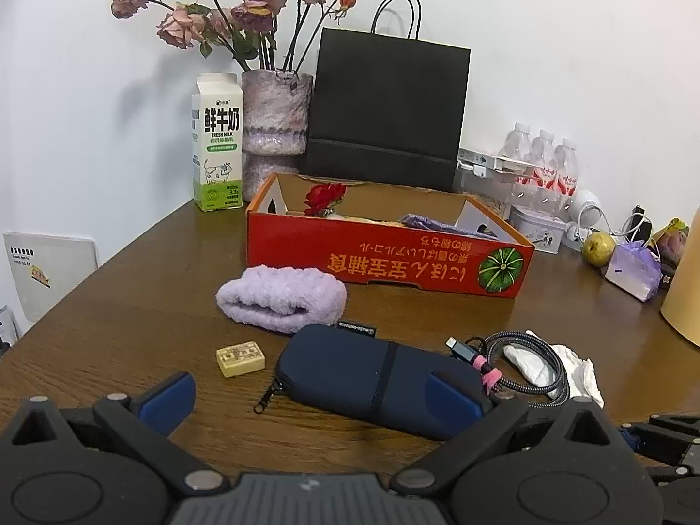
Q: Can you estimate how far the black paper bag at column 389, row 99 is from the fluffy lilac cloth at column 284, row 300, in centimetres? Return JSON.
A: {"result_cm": 42.6}
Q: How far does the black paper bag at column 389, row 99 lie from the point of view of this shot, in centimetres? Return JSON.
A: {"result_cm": 52.4}
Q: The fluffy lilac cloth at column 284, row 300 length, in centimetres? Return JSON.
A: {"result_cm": 10.8}
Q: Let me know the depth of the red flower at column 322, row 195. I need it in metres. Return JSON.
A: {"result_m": 0.420}
